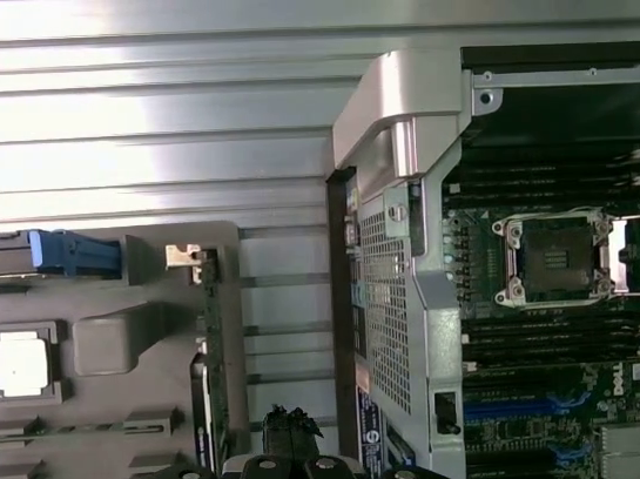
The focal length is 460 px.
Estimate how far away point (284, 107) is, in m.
0.375
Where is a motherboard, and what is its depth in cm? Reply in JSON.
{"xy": [543, 223], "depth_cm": 36.3}
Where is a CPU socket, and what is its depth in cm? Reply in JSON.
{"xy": [556, 251], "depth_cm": 36.3}
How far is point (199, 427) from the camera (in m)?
0.300
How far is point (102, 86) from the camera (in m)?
0.371
